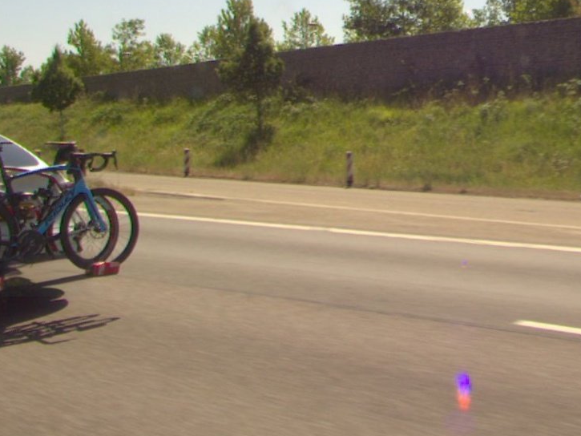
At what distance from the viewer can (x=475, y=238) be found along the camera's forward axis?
11383 mm

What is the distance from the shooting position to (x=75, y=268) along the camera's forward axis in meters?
6.15

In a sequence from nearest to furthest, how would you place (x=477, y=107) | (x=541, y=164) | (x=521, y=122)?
(x=541, y=164), (x=521, y=122), (x=477, y=107)

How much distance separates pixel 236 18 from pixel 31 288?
42840mm

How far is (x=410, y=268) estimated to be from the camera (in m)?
8.98

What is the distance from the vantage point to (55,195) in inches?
258

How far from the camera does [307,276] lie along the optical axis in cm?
873

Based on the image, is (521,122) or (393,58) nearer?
(521,122)

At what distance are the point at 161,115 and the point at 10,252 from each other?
4175 centimetres

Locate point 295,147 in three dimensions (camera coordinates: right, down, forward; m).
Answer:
(0.25, -2.88, 33.82)

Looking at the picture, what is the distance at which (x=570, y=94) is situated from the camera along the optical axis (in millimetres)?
26022

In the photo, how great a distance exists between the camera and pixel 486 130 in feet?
88.5

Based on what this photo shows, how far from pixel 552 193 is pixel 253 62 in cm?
2014

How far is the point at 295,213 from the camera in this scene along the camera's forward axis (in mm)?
15623

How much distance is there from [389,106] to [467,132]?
611cm

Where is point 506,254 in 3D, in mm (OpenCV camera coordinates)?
(2737, 472, 9808)

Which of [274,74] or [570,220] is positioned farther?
[274,74]

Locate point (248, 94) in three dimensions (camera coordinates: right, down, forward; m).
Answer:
(-2.16, -6.33, 42.67)

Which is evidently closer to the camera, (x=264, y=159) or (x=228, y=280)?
(x=228, y=280)

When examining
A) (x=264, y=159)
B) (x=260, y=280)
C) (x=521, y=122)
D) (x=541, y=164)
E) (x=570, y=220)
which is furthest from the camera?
(x=264, y=159)

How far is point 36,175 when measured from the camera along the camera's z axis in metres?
6.14

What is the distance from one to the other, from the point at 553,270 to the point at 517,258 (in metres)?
1.05

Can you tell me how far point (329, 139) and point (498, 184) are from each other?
1184 centimetres
